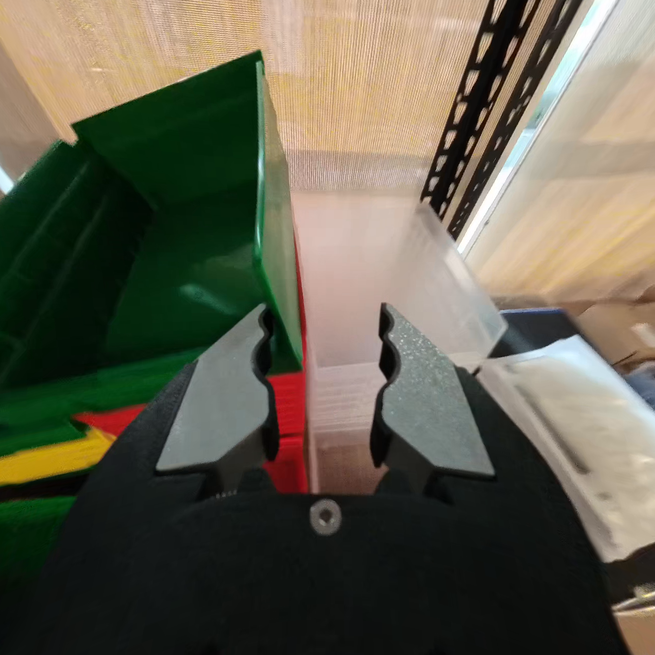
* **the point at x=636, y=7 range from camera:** 13.2 in
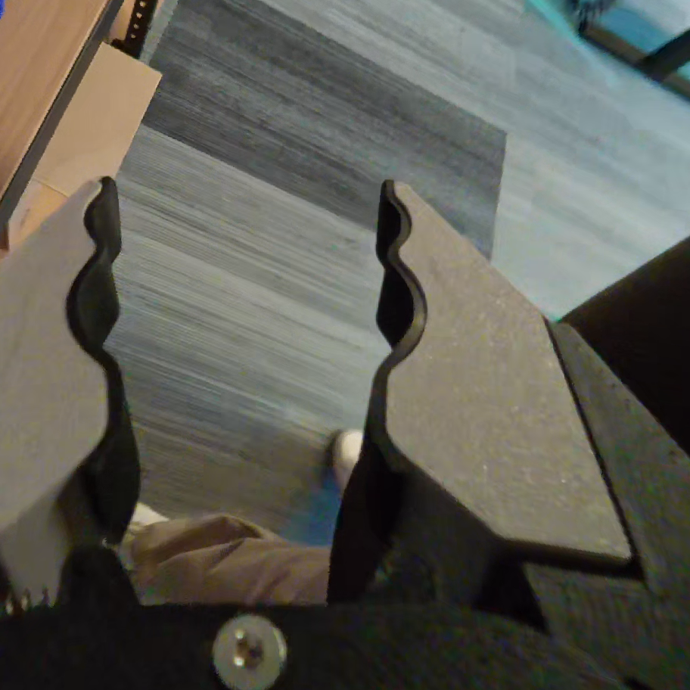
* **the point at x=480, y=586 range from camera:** 2.9 in
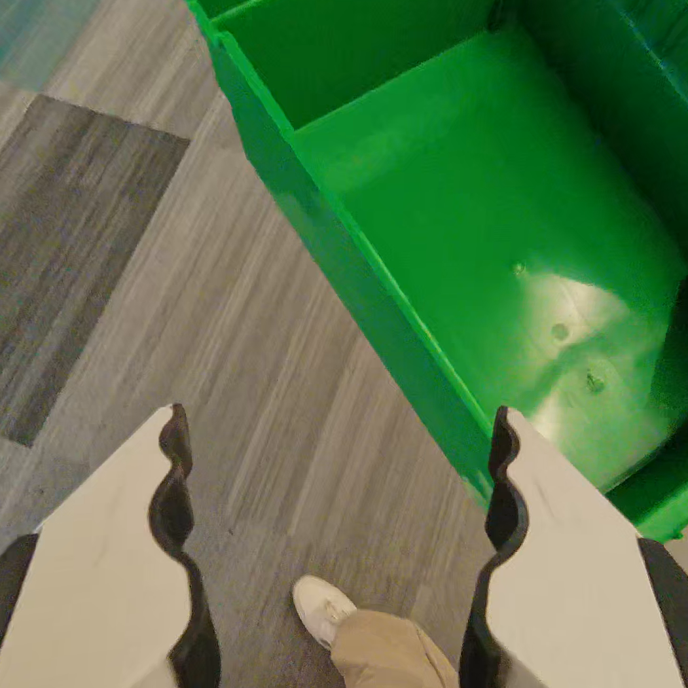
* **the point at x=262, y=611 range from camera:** 40.0 in
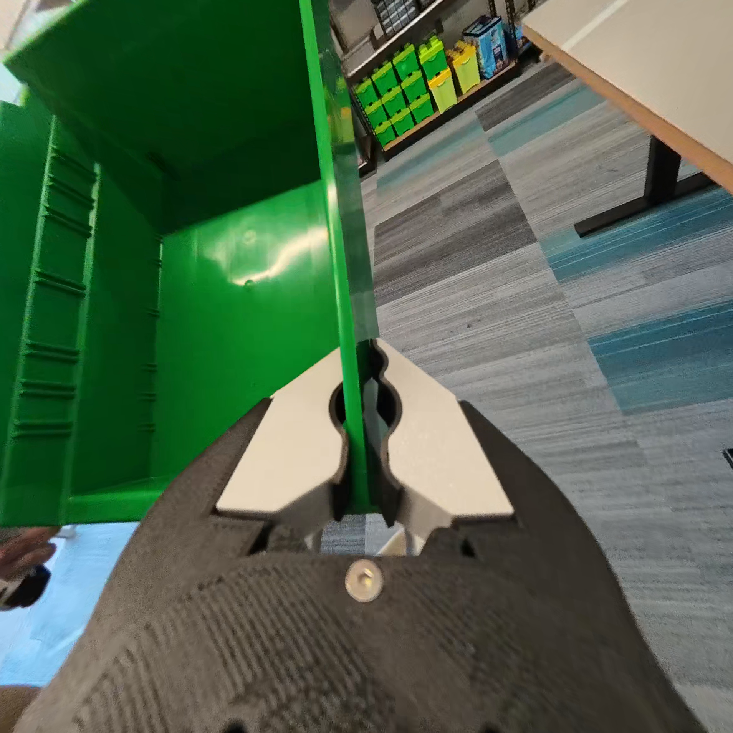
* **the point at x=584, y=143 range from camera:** 65.9 in
